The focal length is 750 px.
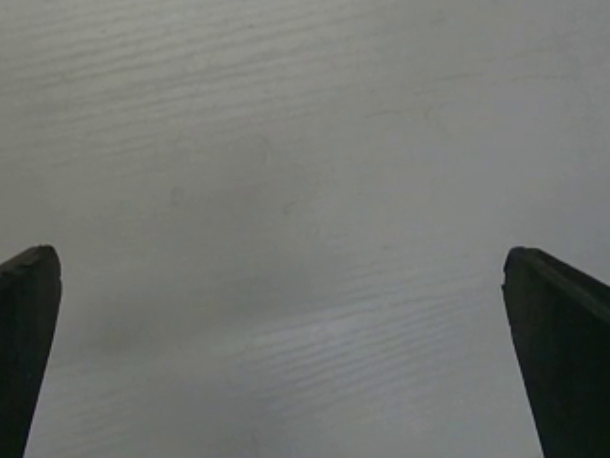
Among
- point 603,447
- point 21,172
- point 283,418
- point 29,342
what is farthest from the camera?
point 283,418

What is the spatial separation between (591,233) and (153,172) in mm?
160

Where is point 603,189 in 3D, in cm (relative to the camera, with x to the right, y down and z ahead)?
(11.0, -1.5, 27.7)

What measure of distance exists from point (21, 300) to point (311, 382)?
0.500ft

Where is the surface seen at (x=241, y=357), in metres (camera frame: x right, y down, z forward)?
(-0.022, 0.043, 0.261)

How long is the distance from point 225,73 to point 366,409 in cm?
12.7

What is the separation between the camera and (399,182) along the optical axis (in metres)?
0.265

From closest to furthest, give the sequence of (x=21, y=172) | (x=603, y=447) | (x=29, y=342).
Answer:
(x=603, y=447) → (x=29, y=342) → (x=21, y=172)

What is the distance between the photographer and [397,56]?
0.261 meters

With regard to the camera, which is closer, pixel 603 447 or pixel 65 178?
pixel 603 447

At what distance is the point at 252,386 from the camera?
263 mm

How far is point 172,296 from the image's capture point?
10.06 inches

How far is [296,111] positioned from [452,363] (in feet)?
0.346

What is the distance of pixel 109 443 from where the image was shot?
0.841 feet

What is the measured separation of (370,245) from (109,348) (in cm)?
9.5

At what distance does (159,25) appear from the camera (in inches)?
9.72

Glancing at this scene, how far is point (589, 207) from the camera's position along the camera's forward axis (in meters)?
0.277

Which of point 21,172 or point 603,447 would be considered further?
point 21,172

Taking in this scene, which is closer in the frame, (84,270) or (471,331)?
(84,270)

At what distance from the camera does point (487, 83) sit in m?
0.267

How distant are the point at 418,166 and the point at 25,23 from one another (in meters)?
0.142

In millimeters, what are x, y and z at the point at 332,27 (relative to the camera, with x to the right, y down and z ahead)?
(10, -70, 256)

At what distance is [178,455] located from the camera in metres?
0.260
